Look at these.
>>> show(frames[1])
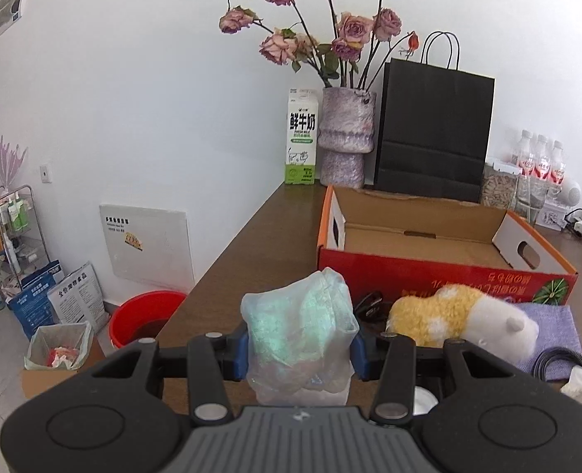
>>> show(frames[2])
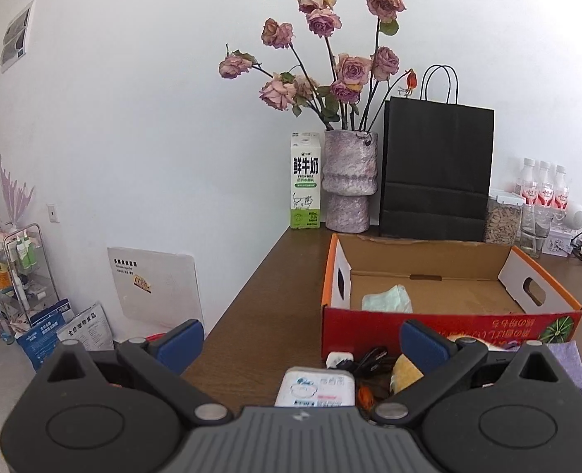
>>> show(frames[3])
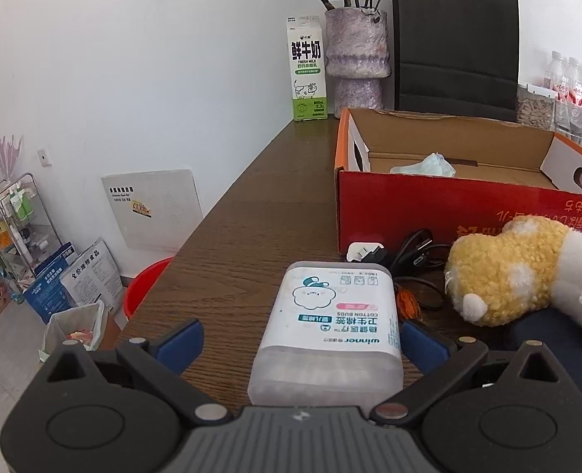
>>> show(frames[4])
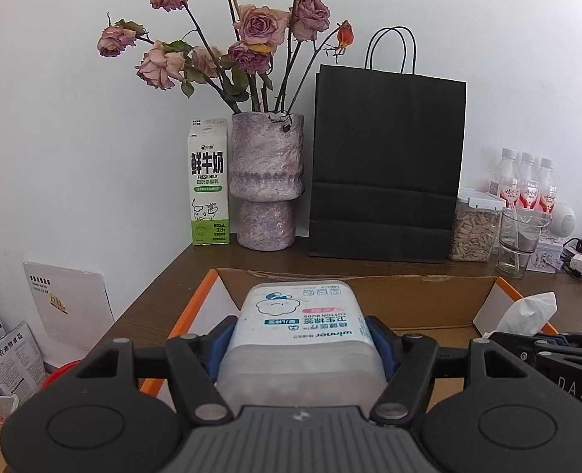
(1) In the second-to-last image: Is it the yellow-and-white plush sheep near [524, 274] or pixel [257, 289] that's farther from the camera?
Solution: Pixel [257, 289] is farther.
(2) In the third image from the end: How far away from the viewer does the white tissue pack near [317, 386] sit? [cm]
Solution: Depth: 23.3 cm.
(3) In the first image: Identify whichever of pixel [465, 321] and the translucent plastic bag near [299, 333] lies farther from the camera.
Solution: Pixel [465, 321], by depth.
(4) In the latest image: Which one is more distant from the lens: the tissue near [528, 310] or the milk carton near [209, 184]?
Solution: Farther: the milk carton
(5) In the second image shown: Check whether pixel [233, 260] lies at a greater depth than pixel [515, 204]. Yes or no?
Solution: yes
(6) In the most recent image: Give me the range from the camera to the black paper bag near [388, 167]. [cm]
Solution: Somewhere near 48.9 cm.
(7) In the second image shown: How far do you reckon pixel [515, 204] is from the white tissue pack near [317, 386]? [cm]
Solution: Somewhere around 67.3 cm.
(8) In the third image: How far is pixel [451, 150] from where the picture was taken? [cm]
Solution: That's 38.1 cm.
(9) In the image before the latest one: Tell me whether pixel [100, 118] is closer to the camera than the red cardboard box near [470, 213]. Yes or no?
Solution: no
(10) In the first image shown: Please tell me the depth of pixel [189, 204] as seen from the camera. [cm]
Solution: I'd estimate 97.1 cm.
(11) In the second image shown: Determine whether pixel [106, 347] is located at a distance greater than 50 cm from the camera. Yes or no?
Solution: yes
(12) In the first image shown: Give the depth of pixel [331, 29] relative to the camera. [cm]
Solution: It's about 66.4 cm away.
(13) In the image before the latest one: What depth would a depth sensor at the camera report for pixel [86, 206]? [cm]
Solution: Somewhere near 111.8 cm.
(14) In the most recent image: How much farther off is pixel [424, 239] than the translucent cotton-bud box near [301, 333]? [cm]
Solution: Something like 40.3 cm.
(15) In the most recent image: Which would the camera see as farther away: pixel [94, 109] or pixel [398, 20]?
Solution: The farther one is pixel [94, 109].
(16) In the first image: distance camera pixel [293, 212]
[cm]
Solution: Maybe 58.4 cm.
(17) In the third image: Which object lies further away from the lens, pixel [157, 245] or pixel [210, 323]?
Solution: Pixel [157, 245] is further.
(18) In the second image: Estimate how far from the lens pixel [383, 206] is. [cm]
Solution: The depth is 69.0 cm.
